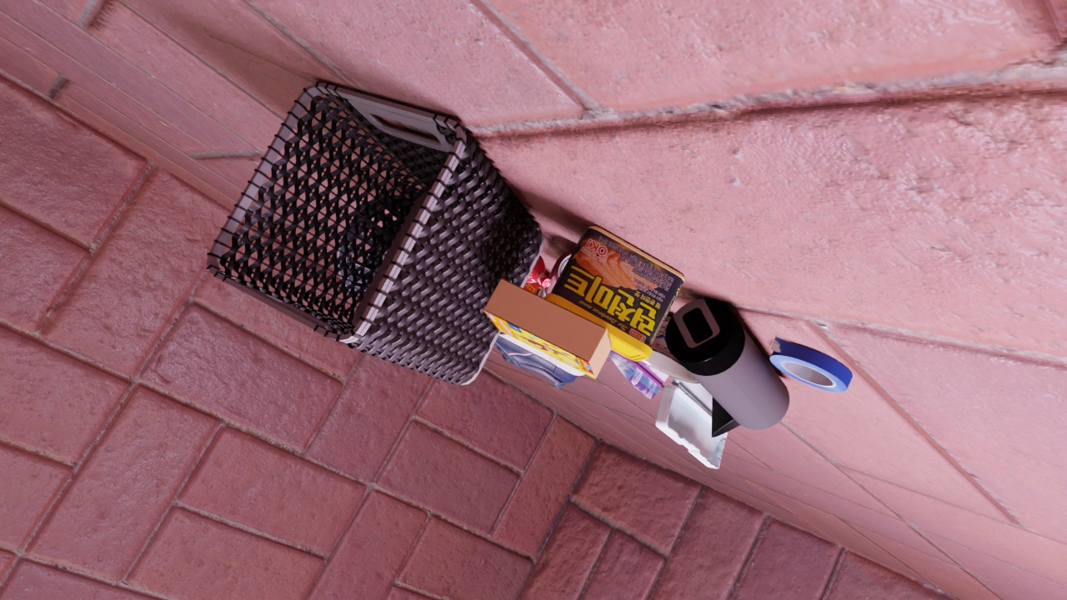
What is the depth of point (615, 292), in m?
0.824
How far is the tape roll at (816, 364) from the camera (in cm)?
89.2
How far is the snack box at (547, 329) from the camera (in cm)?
83.7
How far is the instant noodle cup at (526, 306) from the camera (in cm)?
117.4
